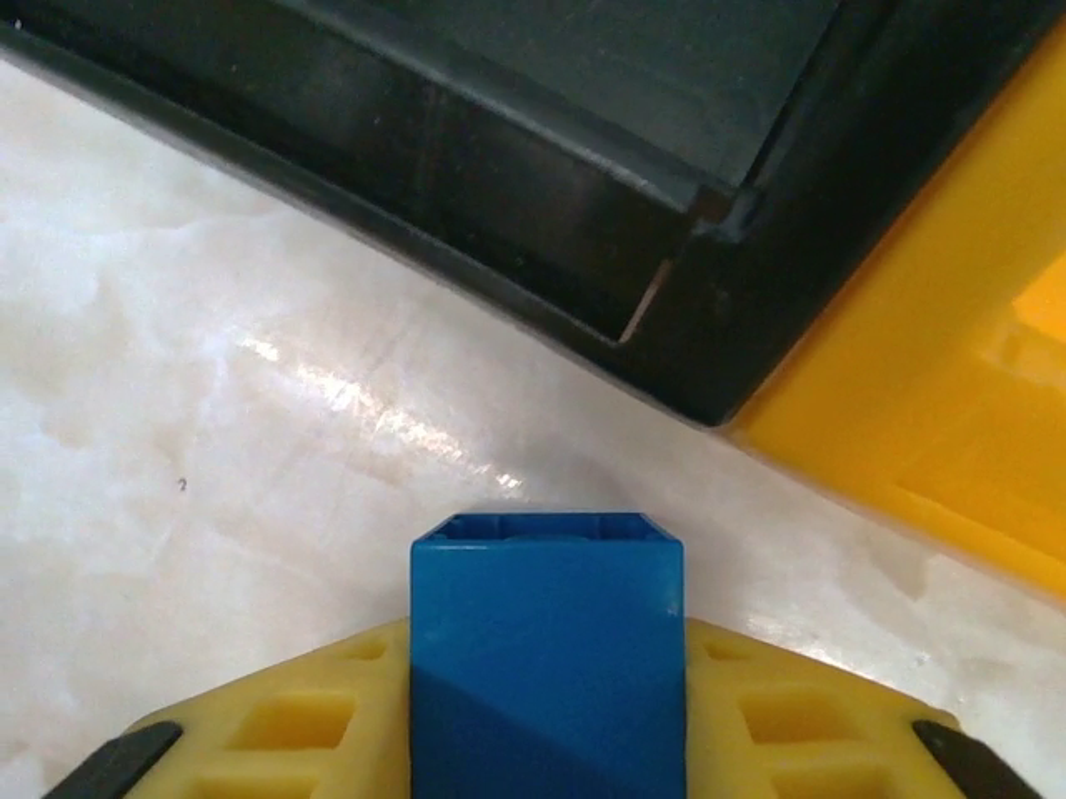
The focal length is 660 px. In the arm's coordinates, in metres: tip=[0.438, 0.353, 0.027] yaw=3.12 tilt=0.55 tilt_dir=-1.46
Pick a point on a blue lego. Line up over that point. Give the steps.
Blue lego: pixel (547, 616)
Where the gripper would land: (537, 653)
Error right in the image: about 0.003 m
Error up in the image: about 0.010 m
Image right, in the arm's axes = (cos(yaw), sin(yaw)) = (cos(3.12), sin(3.12)) = (-1.000, 0.022)
Image up, in the arm's axes = (-sin(yaw), cos(yaw)) = (-0.022, -1.000)
Move = error right * image right + error up * image up = 0.003 * (-1.000, 0.022) + 0.010 * (-0.022, -1.000) = (-0.003, -0.010) m
New position = tip + move = (0.438, 0.353) + (-0.003, -0.010) = (0.435, 0.343) m
Length of the move = sqrt((-0.003)^2 + (-0.010)^2) = 0.010 m
Already lined up (within 0.02 m)? 0.010 < 0.02, so yes
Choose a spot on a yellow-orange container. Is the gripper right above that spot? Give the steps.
Yellow-orange container: pixel (933, 383)
Where the gripper would land: (537, 653)
Error right in the image: about 0.039 m
Error up in the image: about 0.035 m
Image right, in the arm's axes = (cos(yaw), sin(yaw)) = (cos(3.12), sin(3.12)) = (-1.000, 0.022)
Image up, in the arm's axes = (-sin(yaw), cos(yaw)) = (-0.022, -1.000)
Move = error right * image right + error up * image up = 0.039 * (-1.000, 0.022) + 0.035 * (-0.022, -1.000) = (-0.040, -0.034) m
New position = tip + move = (0.438, 0.353) + (-0.040, -0.034) = (0.398, 0.319) m
Length of the move = sqrt((-0.040)^2 + (-0.034)^2) = 0.052 m
Lined up (within 0.02 m)? 0.052 >= 0.02, so no
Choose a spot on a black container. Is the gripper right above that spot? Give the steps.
Black container: pixel (500, 183)
Where the gripper would land: (537, 653)
Error right in the image: about -0.001 m
Error up in the image: about 0.057 m
Image right, in the arm's axes = (cos(yaw), sin(yaw)) = (cos(3.12), sin(3.12)) = (-1.000, 0.022)
Image up, in the arm's axes = (-sin(yaw), cos(yaw)) = (-0.022, -1.000)
Move = error right * image right + error up * image up = -0.001 * (-1.000, 0.022) + 0.057 * (-0.022, -1.000) = (0.000, -0.057) m
New position = tip + move = (0.438, 0.353) + (0.000, -0.057) = (0.438, 0.296) m
Length of the move = sqrt(0.000^2 + (-0.057)^2) = 0.057 m
Lined up (within 0.02 m)? 0.057 >= 0.02, so no
